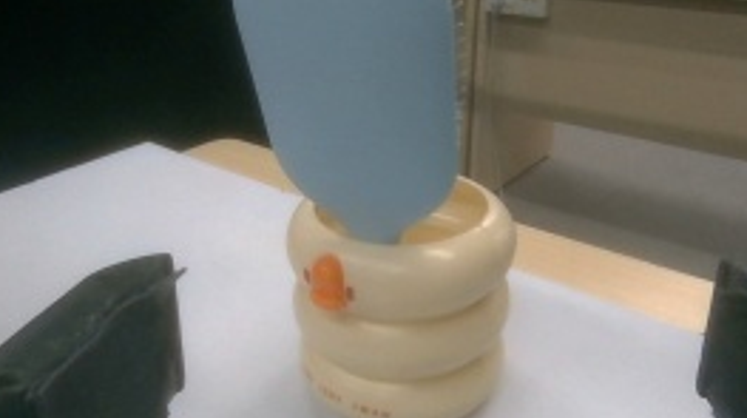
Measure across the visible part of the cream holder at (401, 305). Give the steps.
Real size ≈ 9.5 cm
Edges: (299, 326), (507, 295)
Size in pixels = √((507 − 299)² + (326 − 295)²) = 210 px
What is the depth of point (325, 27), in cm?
18.5
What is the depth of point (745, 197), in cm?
202.1
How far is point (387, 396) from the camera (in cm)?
27.1
